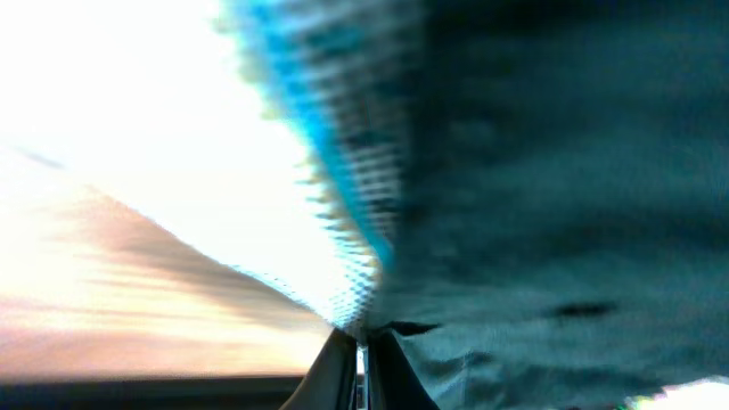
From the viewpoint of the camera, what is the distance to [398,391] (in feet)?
0.20

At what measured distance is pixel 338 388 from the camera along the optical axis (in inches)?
2.42

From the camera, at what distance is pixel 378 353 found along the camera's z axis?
0.07m
